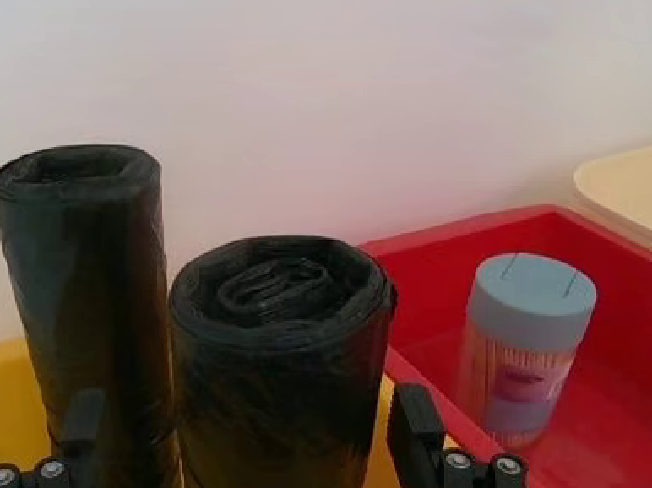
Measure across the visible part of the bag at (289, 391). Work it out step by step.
True size ≈ 4.4 cm
Endpoints: (176, 394), (379, 389)
Apparent size = sqrt((379 - 176)^2 + (394 - 389)^2) = 203 px
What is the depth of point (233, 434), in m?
0.140
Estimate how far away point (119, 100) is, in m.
0.281
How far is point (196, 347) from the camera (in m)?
0.130
